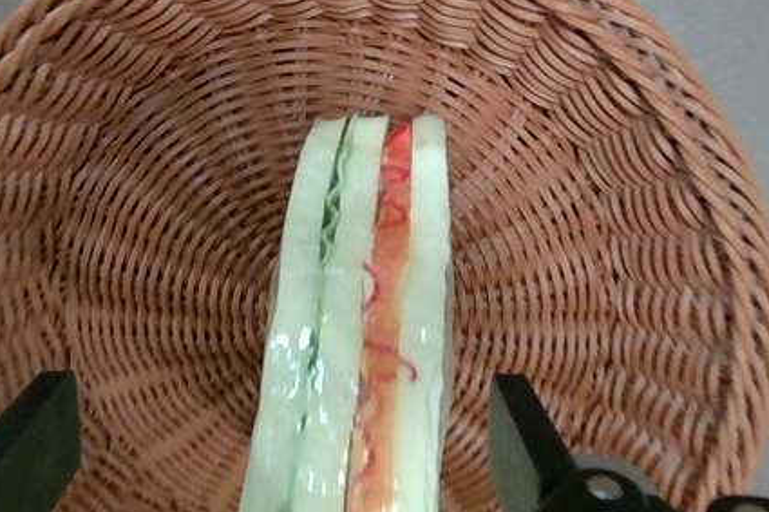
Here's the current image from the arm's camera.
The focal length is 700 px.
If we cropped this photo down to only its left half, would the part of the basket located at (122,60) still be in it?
yes
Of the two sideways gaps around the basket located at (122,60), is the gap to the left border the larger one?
no
